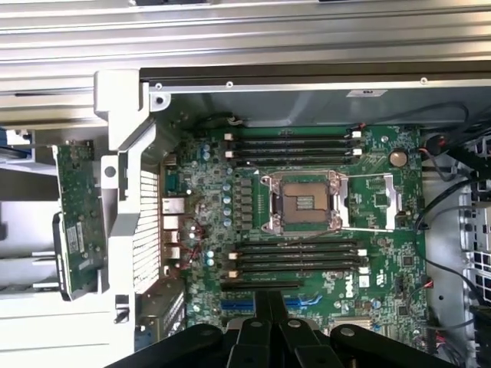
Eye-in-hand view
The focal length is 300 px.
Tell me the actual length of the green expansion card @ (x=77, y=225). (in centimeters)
15.6 cm
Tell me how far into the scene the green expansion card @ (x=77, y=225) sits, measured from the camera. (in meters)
0.309 m
